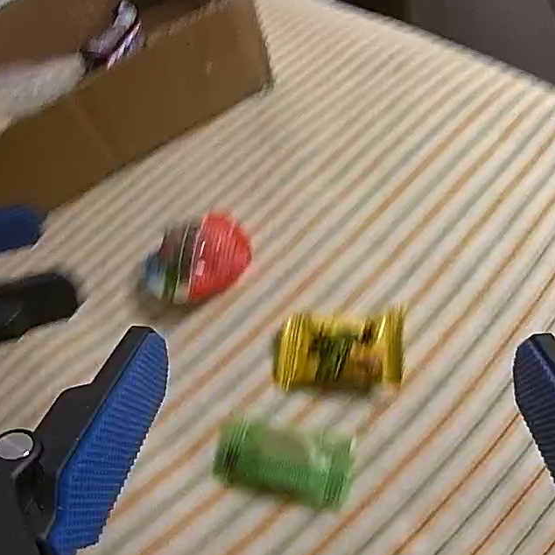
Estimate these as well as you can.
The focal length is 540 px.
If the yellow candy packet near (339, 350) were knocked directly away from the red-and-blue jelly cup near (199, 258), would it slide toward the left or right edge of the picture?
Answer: Right
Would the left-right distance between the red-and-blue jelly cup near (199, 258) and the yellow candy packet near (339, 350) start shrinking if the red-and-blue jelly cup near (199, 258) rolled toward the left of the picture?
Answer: No
